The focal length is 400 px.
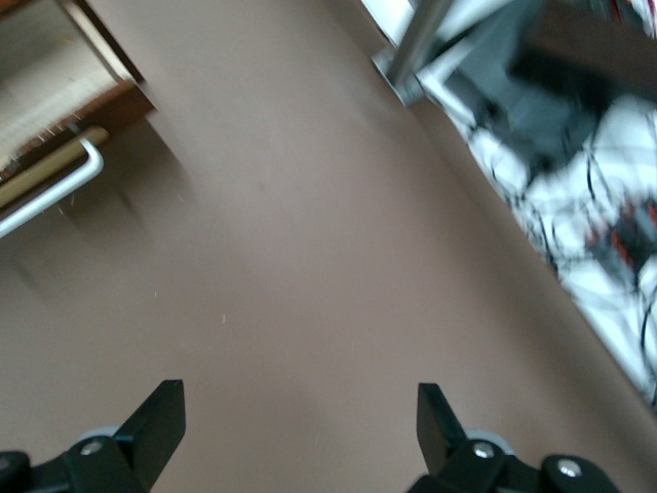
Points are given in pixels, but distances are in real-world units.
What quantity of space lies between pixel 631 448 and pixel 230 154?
77.0 cm

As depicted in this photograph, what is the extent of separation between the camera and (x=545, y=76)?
21.64 inches

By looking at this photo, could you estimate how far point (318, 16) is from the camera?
0.622 m

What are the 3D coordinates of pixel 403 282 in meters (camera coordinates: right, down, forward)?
(0.111, 0.053, 0.603)

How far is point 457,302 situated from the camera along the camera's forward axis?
609 millimetres

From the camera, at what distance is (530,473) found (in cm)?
10.2

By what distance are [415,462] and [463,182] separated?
0.432 meters

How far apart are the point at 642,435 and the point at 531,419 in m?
0.185

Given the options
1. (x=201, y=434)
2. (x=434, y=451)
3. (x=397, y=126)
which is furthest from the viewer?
(x=397, y=126)

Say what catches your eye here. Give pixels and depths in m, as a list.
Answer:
- handle (58, 187): 0.413 m

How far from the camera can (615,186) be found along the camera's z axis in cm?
57.7

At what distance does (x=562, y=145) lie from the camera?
1.879 feet

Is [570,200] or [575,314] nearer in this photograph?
[570,200]

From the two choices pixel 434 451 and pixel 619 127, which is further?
pixel 619 127

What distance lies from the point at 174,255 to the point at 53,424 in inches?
11.05

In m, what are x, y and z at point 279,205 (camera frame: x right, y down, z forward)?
(-0.076, -0.063, 0.593)

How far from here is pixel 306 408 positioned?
57.5cm

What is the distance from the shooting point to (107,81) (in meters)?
0.463
